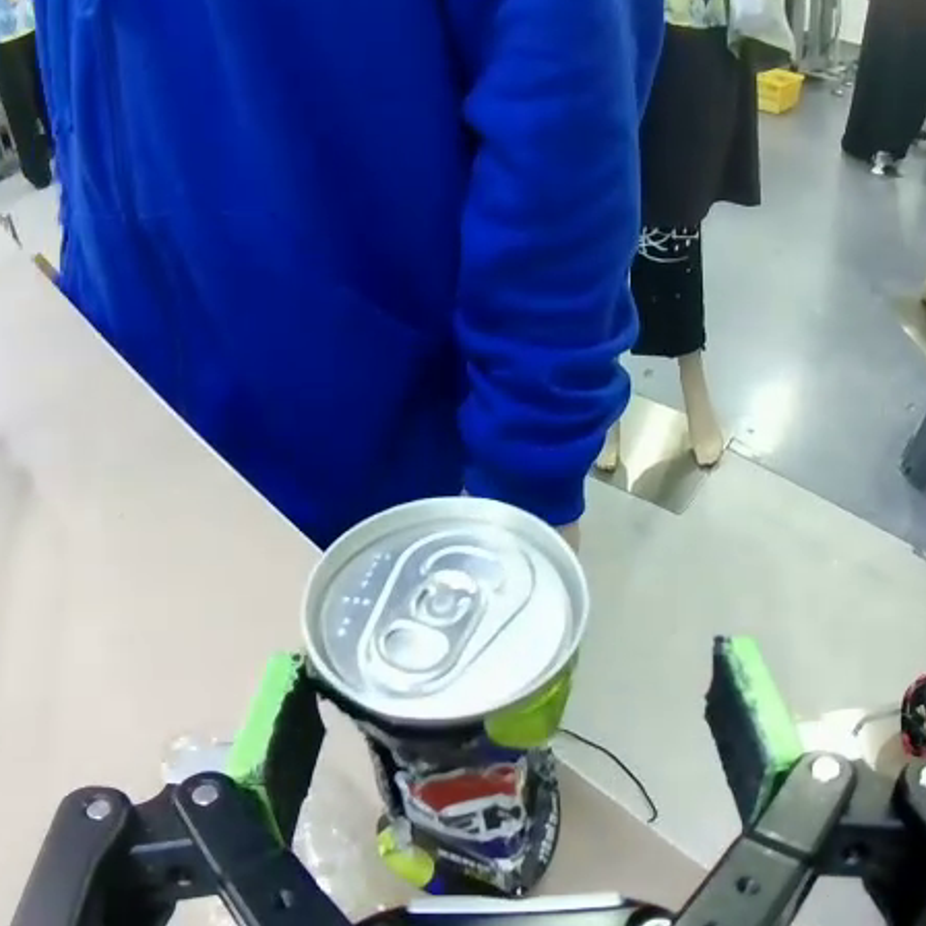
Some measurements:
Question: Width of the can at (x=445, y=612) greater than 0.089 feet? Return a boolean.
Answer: True

